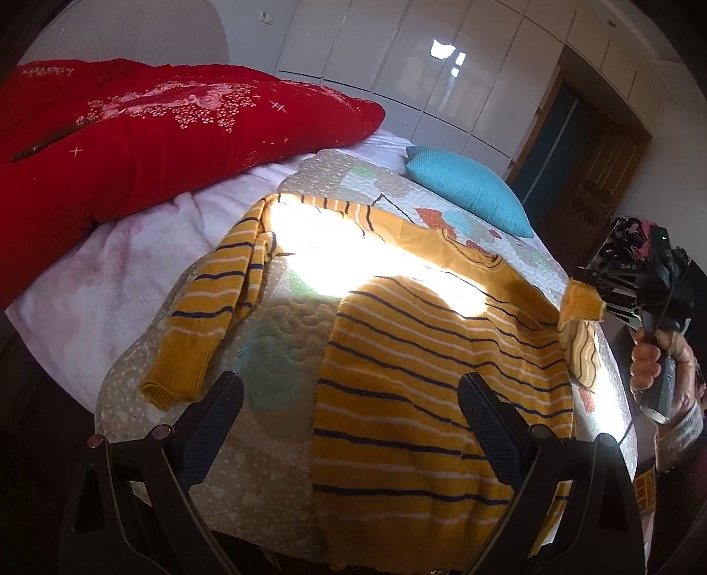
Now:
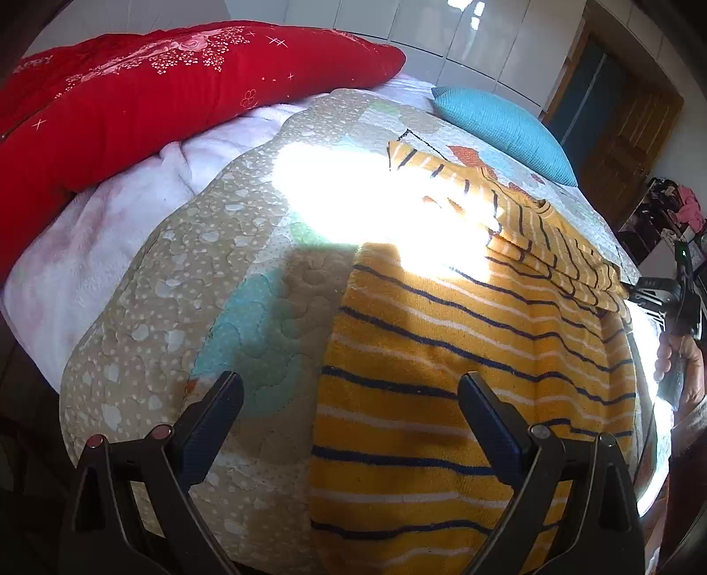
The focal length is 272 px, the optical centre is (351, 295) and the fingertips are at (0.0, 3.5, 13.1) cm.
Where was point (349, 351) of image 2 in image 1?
[335, 370]
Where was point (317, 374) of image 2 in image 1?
[315, 383]
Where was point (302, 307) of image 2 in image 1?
[301, 341]
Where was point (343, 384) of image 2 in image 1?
[333, 389]
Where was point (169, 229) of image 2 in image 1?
[195, 274]
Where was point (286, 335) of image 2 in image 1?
[293, 359]
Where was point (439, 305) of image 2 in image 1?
[398, 342]
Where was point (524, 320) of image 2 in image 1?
[466, 354]
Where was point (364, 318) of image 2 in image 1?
[345, 349]
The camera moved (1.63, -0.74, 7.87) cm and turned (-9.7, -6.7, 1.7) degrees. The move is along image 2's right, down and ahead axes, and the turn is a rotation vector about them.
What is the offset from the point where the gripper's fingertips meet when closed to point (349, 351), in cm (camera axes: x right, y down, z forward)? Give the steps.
Match in image 1: (335, 370)
Lens distortion: small
With the camera's turn undone = (335, 370) rotated by (9.7, 6.7, -1.7) degrees = (368, 322)
Disparity in y = 322 - 351 = -29 px
Pixels from centre = 322 - 295 = 27 px
Depth = (focal length × move down - pixels from centre × move ahead) / disparity = (272 × (-0.74) - 27 × 7.87) / (-29) = (-201.28 - 212.49) / (-29) = -413.77 / (-29) = 14.3 cm
Right of the camera = (x - centre x) × depth / focal length = (349 - 351) × 14.3 / 272 = -0.1 cm
Down from the camera = (y - centre y) × depth / focal length = (351 - 295) × 14.3 / 272 = 2.9 cm
Offset = (right, down, depth) - fingertips = (-0.1, 2.9, 14.3) - (0.0, 3.5, 13.1) = (-0.1, -0.6, 1.2) cm
Is that point where the fingertips would close? maybe
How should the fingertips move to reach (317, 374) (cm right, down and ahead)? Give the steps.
Match in image 1: (315, 383)
Lens distortion: too large to triangulate
Depth by eye ≈ 14.7 cm
Right of the camera = (x - centre x) × depth / focal length = (317 - 351) × 14.7 / 272 = -1.8 cm
Down from the camera = (y - centre y) × depth / focal length = (374 - 295) × 14.7 / 272 = 4.3 cm
Offset = (right, down, depth) - fingertips = (-1.8, 4.3, 14.7) - (0.0, 3.5, 13.1) = (-1.8, 0.8, 1.6) cm
Is that point where the fingertips would close? maybe
